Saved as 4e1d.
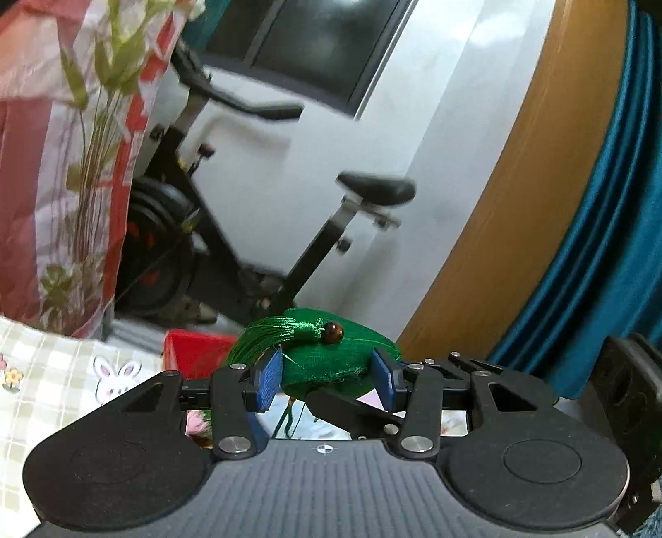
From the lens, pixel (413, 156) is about 1.155 meters away.
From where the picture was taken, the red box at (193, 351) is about 0.313 meters away.
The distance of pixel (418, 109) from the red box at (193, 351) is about 1.195 meters.
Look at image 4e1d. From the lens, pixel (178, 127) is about 0.768 meters away.
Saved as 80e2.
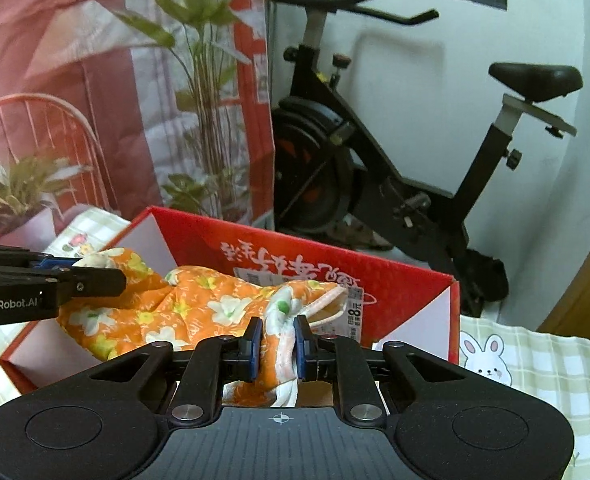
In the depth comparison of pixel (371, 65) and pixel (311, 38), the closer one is pixel (311, 38).
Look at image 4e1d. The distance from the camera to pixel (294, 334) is 0.146 meters.
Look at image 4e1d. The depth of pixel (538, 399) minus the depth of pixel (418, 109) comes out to -0.997 meters.
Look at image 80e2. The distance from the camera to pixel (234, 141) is 0.796 meters.
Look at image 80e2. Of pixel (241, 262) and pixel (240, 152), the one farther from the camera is pixel (240, 152).
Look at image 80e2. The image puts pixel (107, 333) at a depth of 0.160 meters.
